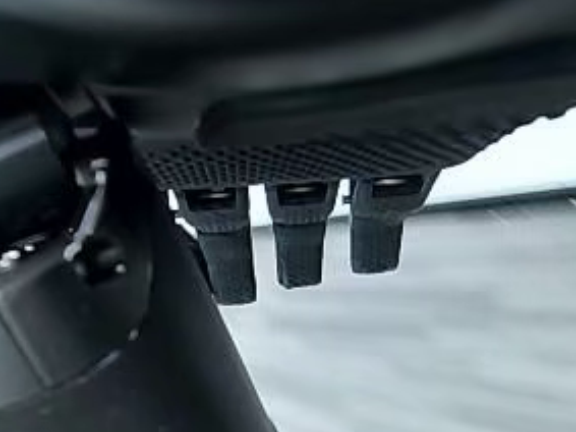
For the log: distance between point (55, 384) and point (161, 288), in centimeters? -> Straight line: 1.5 cm.
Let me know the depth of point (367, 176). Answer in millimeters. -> Its depth is about 87 mm.
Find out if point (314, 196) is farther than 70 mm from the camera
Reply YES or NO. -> YES
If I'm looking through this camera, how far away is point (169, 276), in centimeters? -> The camera is 6.4 cm from point (169, 276).
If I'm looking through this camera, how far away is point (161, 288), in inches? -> About 2.5 in from the camera.
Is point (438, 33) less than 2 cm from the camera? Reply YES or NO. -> NO
